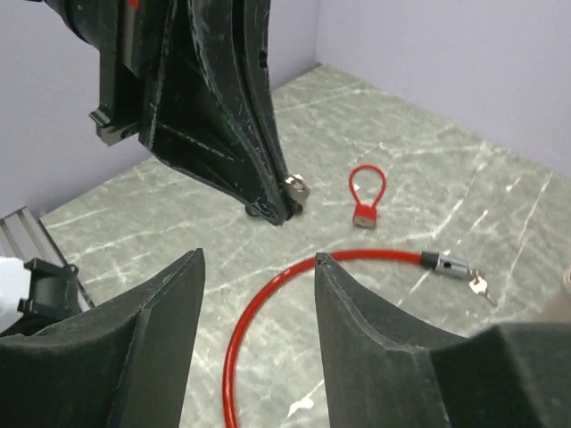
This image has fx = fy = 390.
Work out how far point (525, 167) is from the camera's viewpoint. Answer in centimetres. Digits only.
68.9
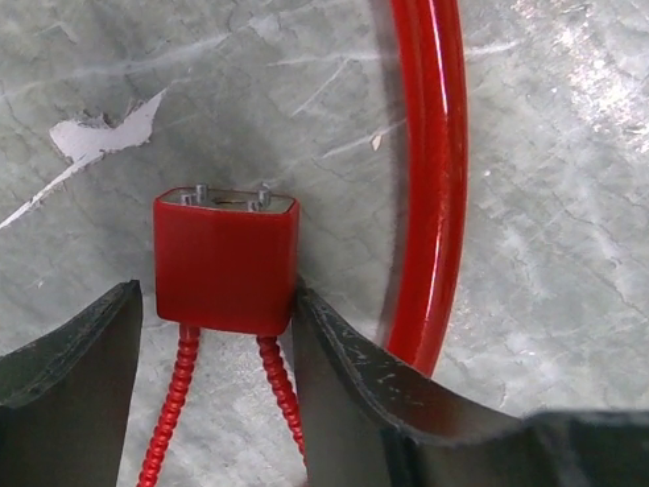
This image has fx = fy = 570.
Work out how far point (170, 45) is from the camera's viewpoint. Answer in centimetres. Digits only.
13.3
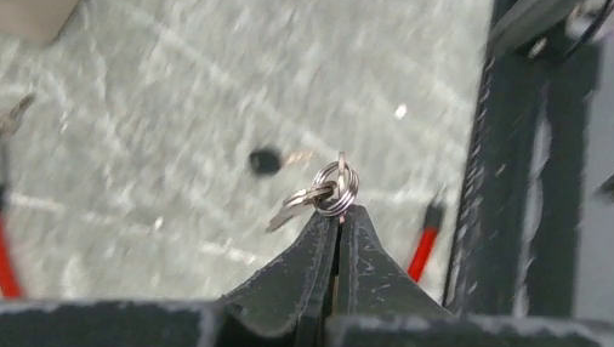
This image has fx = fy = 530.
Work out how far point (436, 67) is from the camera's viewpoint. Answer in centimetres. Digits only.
52.3
